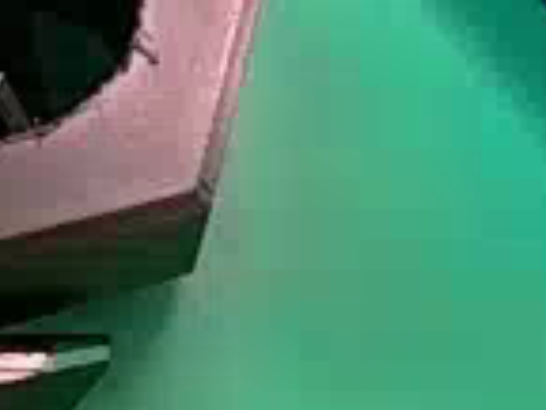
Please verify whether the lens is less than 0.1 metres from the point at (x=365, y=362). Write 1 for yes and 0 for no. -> 0
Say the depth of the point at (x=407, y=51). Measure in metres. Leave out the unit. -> 0.234
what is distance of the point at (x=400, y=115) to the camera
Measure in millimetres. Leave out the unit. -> 227
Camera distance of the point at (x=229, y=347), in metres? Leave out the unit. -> 0.191
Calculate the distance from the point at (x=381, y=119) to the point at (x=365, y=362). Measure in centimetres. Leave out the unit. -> 6.7
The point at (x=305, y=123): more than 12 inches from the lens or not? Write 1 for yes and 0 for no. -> 0
